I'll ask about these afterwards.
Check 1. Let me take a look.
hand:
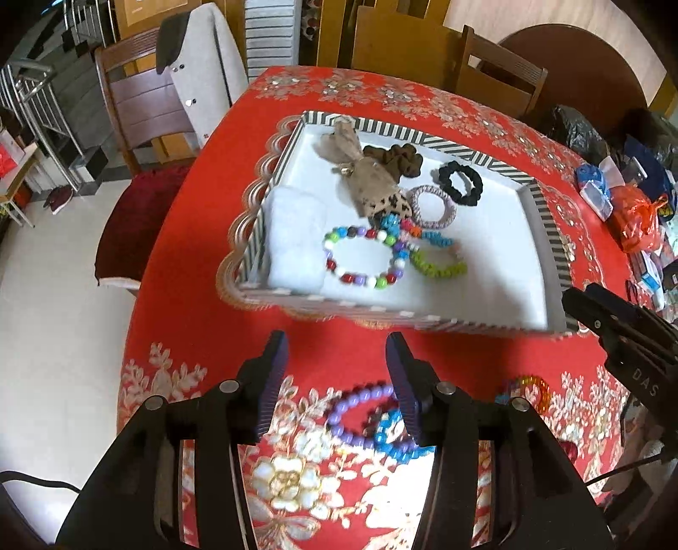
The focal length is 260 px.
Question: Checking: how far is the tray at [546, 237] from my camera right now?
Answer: 25.1 centimetres.

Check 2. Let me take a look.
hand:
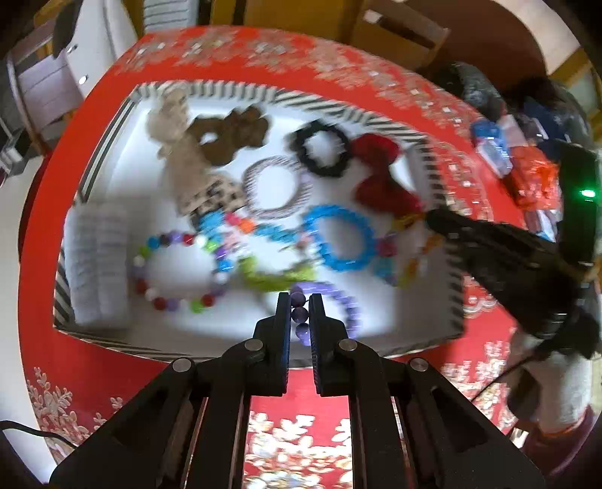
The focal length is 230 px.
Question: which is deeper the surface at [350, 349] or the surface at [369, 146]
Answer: The surface at [369, 146].

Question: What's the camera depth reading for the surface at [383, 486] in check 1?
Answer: 14.8 centimetres.

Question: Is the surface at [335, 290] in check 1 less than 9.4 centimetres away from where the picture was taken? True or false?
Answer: False.

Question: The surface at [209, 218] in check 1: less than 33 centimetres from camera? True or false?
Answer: True.

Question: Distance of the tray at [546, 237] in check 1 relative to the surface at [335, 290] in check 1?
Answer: 27.9 centimetres.

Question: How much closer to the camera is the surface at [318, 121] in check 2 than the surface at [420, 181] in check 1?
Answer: 6.6 centimetres.

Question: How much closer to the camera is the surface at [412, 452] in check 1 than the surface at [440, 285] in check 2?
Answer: 4.4 centimetres.

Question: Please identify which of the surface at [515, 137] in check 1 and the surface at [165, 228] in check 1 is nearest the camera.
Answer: The surface at [165, 228] in check 1.

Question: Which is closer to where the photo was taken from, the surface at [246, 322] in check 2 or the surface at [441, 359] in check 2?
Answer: The surface at [246, 322] in check 2.

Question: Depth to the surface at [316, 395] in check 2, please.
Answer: 15.2 centimetres.

